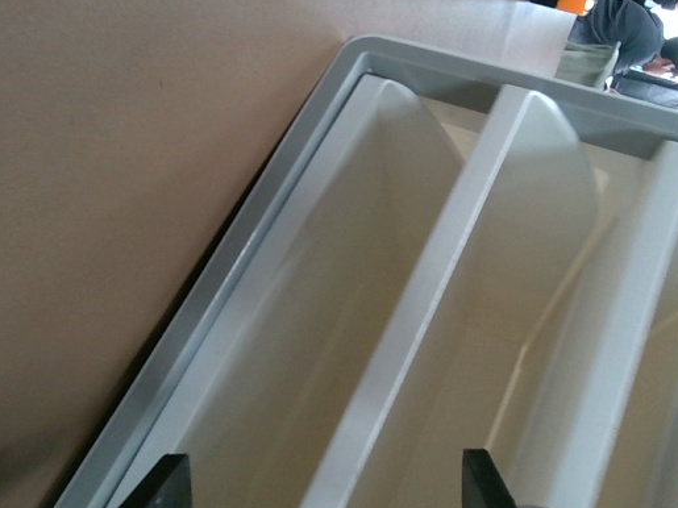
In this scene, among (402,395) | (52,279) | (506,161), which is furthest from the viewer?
(506,161)

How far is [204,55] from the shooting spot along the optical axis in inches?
6.49

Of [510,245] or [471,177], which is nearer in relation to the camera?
[471,177]

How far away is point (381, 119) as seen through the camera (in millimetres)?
235

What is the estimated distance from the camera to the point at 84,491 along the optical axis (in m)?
0.177

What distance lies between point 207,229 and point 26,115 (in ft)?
0.280

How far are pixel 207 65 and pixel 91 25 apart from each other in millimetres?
44

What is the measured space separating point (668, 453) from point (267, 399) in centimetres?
20.1

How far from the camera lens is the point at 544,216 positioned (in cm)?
24.9

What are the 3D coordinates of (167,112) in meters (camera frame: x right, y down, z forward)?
(-0.052, -0.043, 0.160)

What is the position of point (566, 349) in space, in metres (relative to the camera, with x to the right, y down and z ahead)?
(0.084, 0.035, 0.182)

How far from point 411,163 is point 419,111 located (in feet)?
0.099

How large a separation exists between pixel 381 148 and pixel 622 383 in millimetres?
148

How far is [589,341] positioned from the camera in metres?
0.169

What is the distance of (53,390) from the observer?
0.160 m

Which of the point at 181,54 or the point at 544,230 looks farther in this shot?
the point at 544,230

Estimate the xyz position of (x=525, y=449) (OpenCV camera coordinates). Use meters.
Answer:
(0.065, 0.068, 0.173)

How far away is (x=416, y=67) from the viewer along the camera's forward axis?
0.226m

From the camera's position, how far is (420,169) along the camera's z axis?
256 mm

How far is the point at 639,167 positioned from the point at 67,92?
0.207 m

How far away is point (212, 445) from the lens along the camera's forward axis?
19.5 centimetres

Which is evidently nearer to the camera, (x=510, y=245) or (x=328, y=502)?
(x=328, y=502)

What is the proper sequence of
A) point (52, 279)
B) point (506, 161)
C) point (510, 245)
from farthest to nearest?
point (510, 245)
point (506, 161)
point (52, 279)
